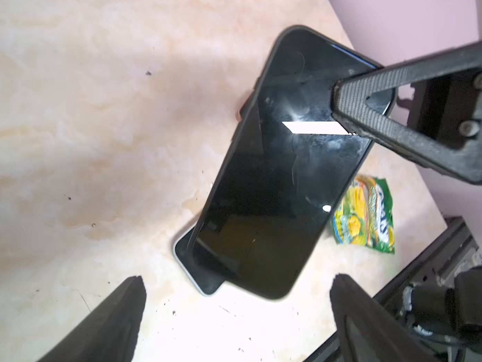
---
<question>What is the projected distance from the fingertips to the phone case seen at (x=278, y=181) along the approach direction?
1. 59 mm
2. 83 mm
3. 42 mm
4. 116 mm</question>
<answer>1.</answer>
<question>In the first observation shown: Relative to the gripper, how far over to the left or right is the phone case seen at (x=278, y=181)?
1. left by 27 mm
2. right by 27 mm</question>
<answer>2.</answer>
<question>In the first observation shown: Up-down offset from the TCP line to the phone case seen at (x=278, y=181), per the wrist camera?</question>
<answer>Up by 12 mm</answer>
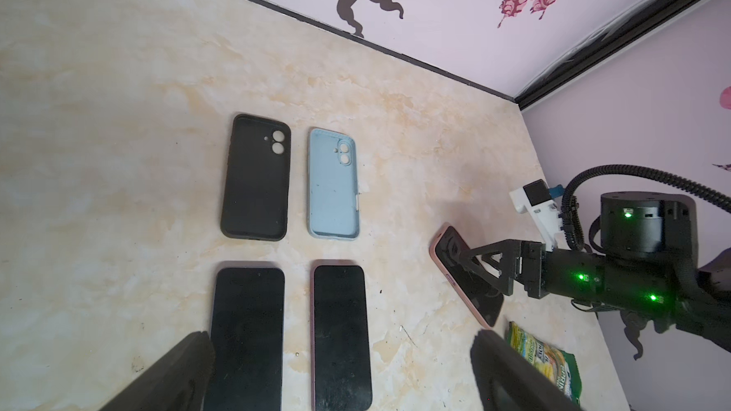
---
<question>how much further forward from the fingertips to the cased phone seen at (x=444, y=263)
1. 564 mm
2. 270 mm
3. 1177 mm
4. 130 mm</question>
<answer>2.</answer>
